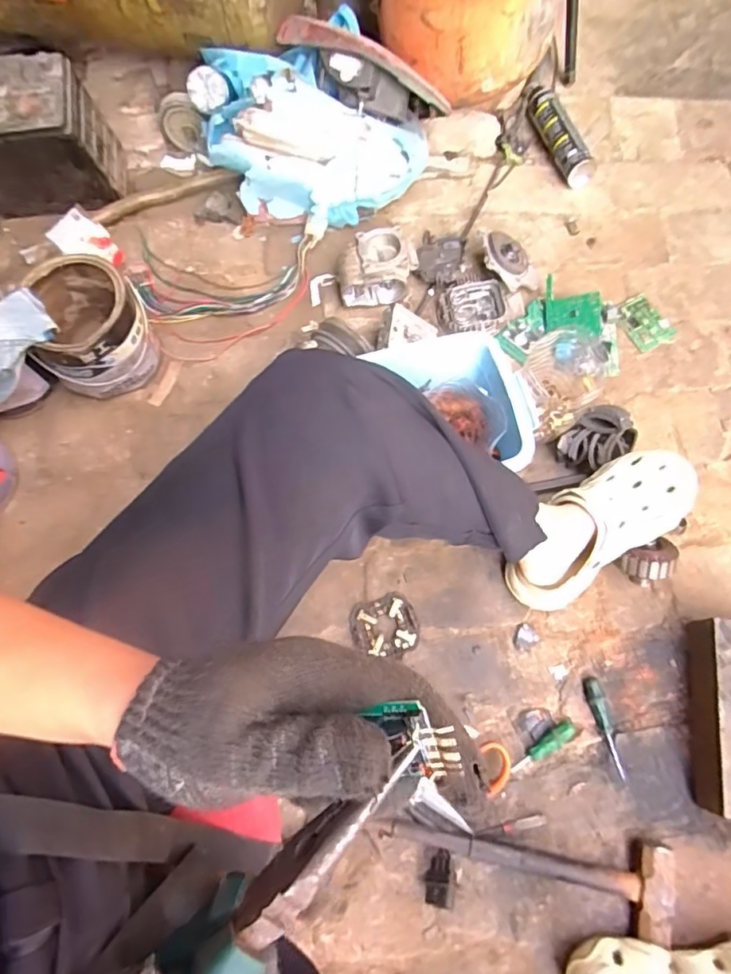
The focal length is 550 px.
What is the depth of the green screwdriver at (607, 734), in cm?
69.0
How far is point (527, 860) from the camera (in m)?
0.615
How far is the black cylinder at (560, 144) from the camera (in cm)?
97.8
